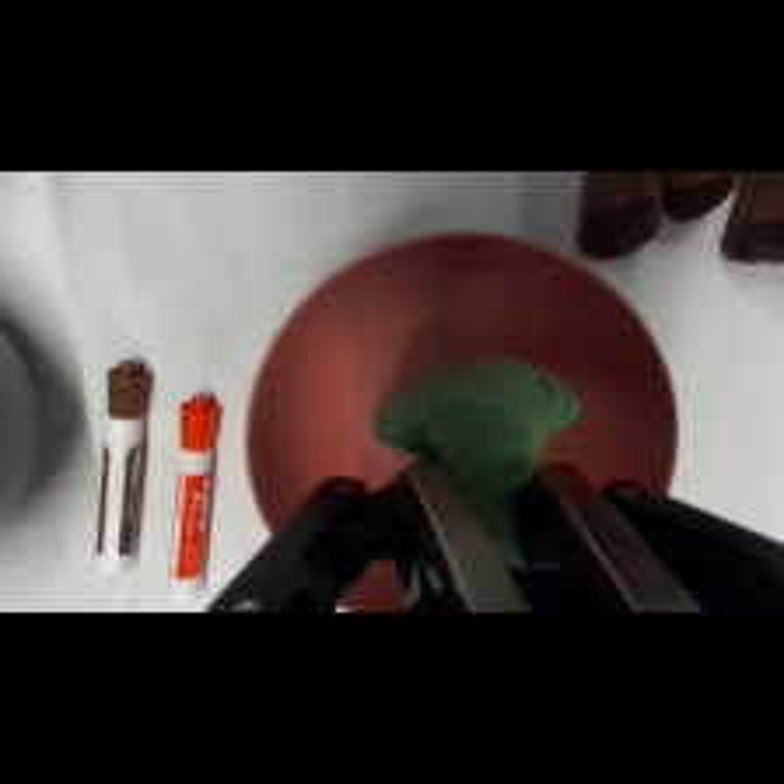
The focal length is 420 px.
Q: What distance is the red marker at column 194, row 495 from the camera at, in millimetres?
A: Looks like 232 mm.
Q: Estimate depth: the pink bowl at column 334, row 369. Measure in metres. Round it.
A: The pink bowl at column 334, row 369 sits about 0.21 m away.
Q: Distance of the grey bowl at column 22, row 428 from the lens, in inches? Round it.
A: I'd estimate 8 in.
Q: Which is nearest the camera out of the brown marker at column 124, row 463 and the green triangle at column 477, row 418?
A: Closer: the green triangle
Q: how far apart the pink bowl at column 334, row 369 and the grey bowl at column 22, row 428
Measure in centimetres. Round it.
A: I get 15 cm.
